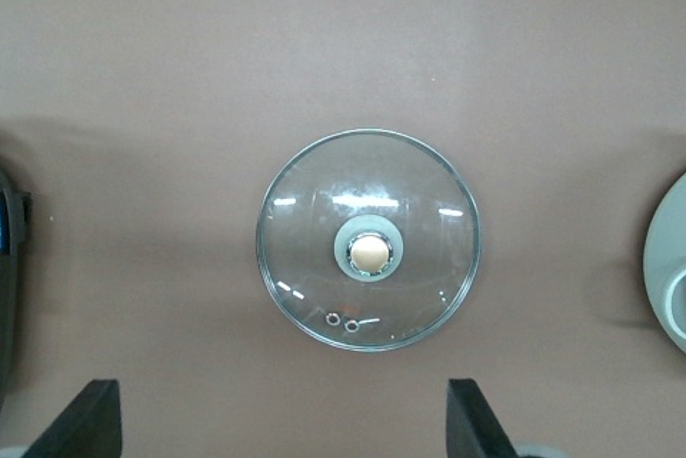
Can you confirm the lid seen at (370, 226) lies to the right of the end effector? -> Yes.
The lid seen at (370, 226): still ahead of the fingertips after they advance 900 mm in the direction they face? -> No.
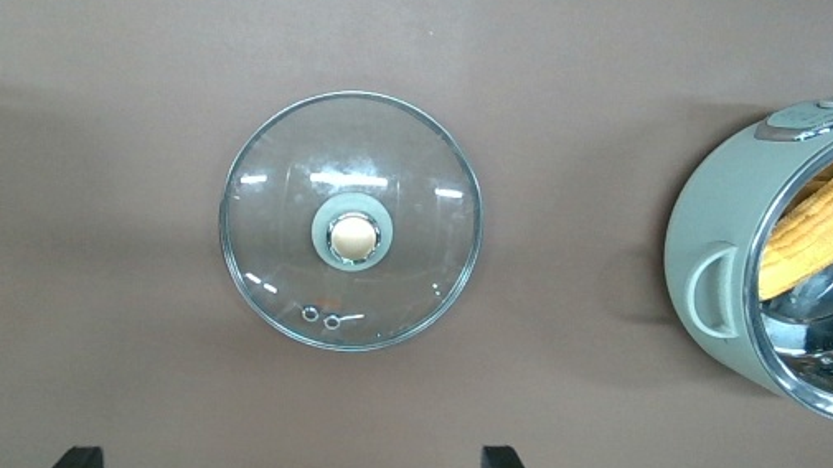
Can you confirm the lid seen at (350, 208) lies to the right of the end effector? -> Yes.
The lid seen at (350, 208): still ahead of the fingertips after they advance 280 mm in the direction they face? -> Yes.
